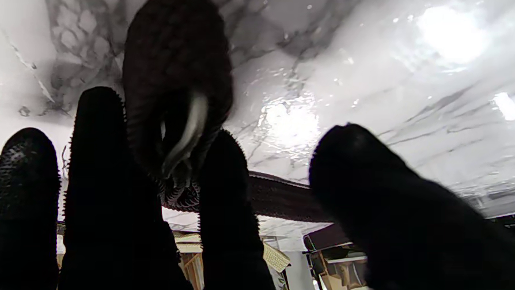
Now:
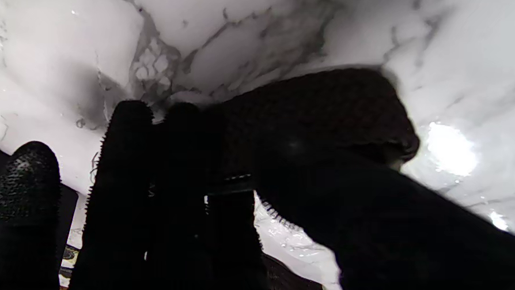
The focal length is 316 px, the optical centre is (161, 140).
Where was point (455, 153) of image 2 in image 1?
[472, 52]
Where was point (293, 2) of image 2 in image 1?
out of view
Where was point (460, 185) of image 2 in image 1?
[476, 85]
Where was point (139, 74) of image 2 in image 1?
[65, 40]
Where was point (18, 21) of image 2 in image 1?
out of view
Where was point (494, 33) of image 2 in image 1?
out of view
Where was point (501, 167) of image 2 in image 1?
out of view
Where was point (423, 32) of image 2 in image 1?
out of view
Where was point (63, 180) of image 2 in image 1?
hidden
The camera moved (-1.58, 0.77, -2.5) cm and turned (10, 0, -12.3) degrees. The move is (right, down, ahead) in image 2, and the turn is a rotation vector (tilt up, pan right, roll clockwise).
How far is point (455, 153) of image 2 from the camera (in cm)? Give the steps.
Same point in image 1: (472, 52)
Lens distortion: too large to triangulate
Estimated depth ≈ 15.3 cm
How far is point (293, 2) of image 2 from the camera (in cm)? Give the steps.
Same point in image 1: out of view, so can't triangulate
Estimated depth ≈ 10.0 cm
